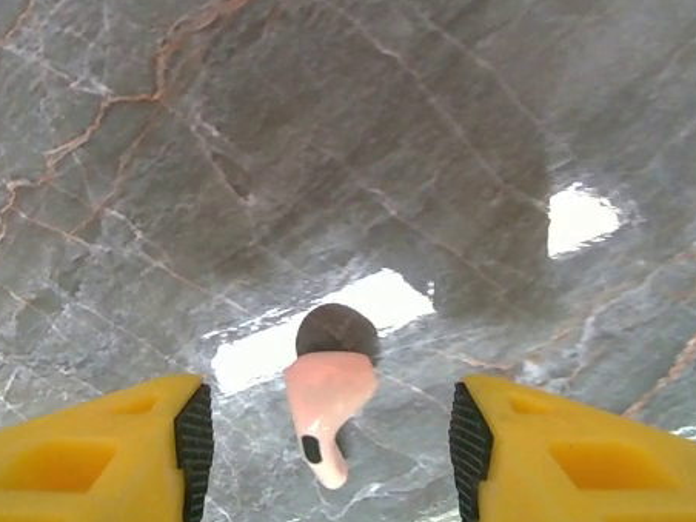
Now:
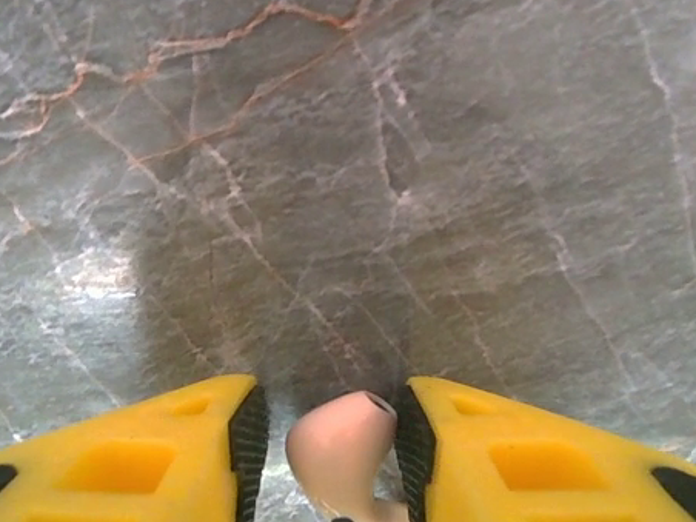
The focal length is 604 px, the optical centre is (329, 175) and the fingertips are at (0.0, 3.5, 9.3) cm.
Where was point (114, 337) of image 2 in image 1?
[109, 364]
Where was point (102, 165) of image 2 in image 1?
[50, 245]
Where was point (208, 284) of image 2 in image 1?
[151, 305]
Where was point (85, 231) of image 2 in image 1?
[59, 294]
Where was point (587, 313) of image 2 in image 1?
[432, 242]
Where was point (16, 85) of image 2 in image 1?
out of view
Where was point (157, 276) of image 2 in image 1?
[117, 310]
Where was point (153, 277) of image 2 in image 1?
[115, 313]
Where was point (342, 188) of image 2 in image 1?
[206, 207]
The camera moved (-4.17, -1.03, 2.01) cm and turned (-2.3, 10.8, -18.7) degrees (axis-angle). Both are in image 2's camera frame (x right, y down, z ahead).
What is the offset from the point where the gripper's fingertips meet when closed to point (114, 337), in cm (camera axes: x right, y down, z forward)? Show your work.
Match in image 1: (109, 364)
Lens distortion: small
Corrected for the turn = (109, 364) rotated by (2.3, -10.8, 18.7) degrees = (-78, 249)
Parallax in x = -78 - 114 = -192 px
Pixels from centre = -78 - 329 = -407 px
Depth = (focal length · move right - pixels from centre · move ahead) / parallax = (604 · (-4.17) - (-407) · 2.01) / (-192) = (-2518.68 - (-818.07)) / (-192) = -1700.61 / (-192) = 8.9 cm
Right of the camera = (x - centre x) · depth / focal length = (114 - 329) · 8.9 / 604 = -3.2 cm
Down from the camera = (y - centre y) · depth / focal length = (337 - 175) · 8.9 / 604 = 2.4 cm
Offset = (right, down, depth) - fingertips = (-3.2, 2.4, 8.9) - (0.0, 3.5, 9.3) = (-3.2, -1.1, -0.4) cm
If I closed now, would that point be between the fingertips? maybe
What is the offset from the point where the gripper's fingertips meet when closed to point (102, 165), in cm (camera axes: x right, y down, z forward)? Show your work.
Match in image 1: (50, 245)
Lens distortion: small
Corrected for the turn = (50, 245) rotated by (2.3, -10.8, 18.7) degrees = (-106, 104)
Parallax in x = -106 - 102 = -208 px
Pixels from centre = -106 - 329 = -435 px
Depth = (focal length · move right - pixels from centre · move ahead) / parallax = (604 · (-4.17) - (-435) · 2.01) / (-208) = (-2518.68 - (-874.35)) / (-208) = -1644.33 / (-208) = 7.9 cm
Right of the camera = (x - centre x) · depth / focal length = (102 - 329) · 7.9 / 604 = -3.0 cm
Down from the camera = (y - centre y) · depth / focal length = (165 - 175) · 7.9 / 604 = -0.1 cm
Offset = (right, down, depth) - fingertips = (-3.0, -0.1, 7.9) - (0.0, 3.5, 9.3) = (-3.0, -3.6, -1.4) cm
If I closed now, would that point be between the fingertips? no
